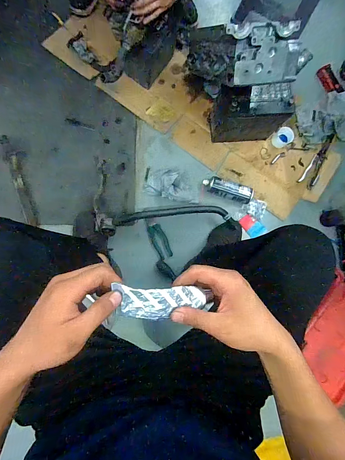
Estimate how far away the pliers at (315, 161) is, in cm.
100.6
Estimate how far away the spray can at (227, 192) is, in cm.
93.1
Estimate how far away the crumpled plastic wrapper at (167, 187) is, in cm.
92.1
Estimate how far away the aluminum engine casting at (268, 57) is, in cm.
66.2
